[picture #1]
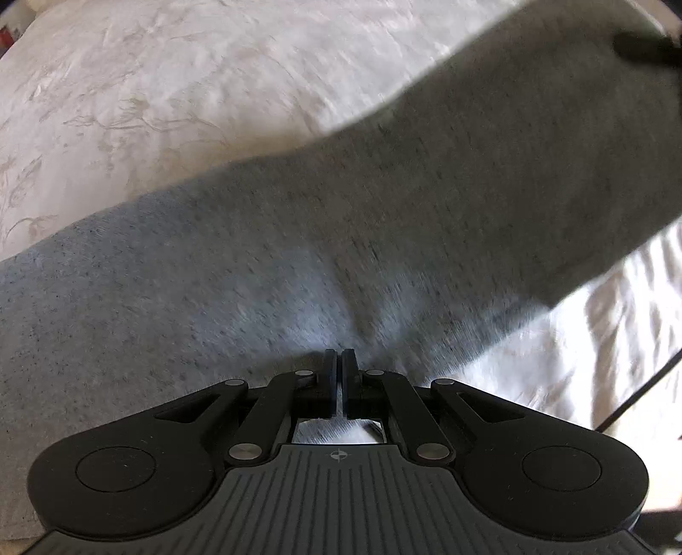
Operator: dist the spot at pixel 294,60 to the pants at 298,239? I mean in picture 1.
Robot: Roughly 19.1 centimetres in a straight line.
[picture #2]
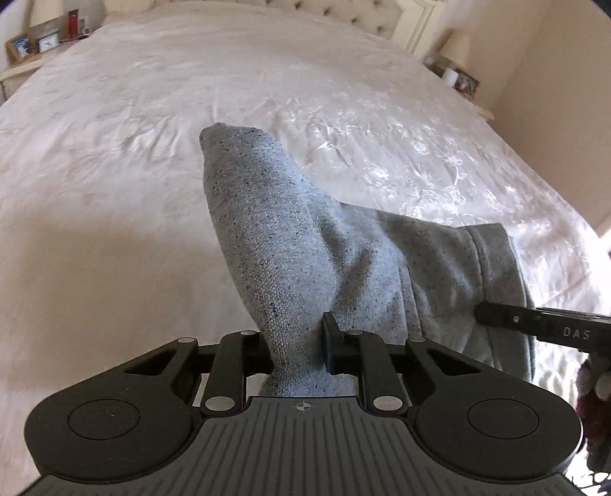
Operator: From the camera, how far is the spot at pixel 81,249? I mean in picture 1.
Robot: Maybe 16.0 centimetres.
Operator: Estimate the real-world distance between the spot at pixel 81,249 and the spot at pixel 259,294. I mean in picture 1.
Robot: The distance is about 13.9 centimetres.
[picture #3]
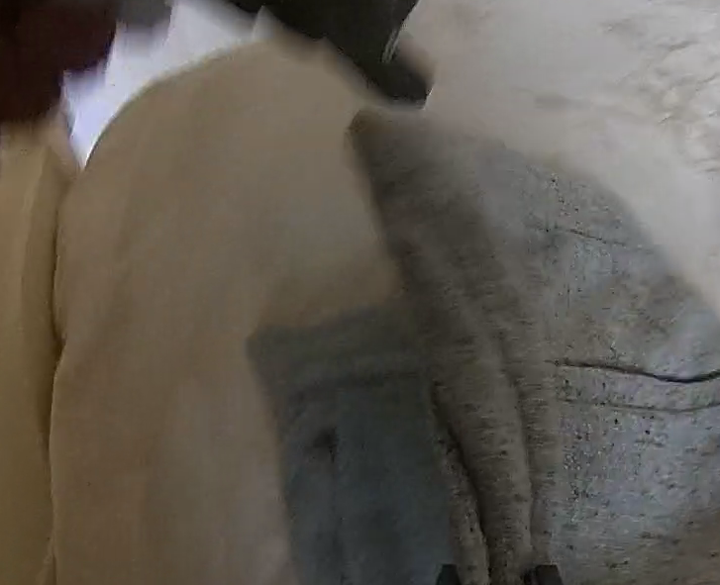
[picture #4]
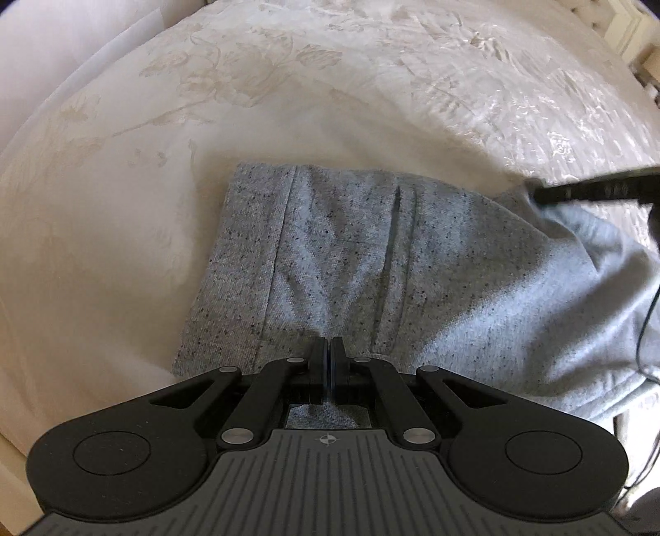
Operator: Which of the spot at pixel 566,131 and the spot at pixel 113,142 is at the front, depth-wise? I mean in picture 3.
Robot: The nearer one is the spot at pixel 566,131.
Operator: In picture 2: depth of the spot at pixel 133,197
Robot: Maybe 31.0 centimetres.
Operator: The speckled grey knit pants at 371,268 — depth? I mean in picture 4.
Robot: About 17.2 centimetres.
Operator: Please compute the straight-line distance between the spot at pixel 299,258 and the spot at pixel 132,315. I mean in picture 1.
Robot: approx 9.9 centimetres
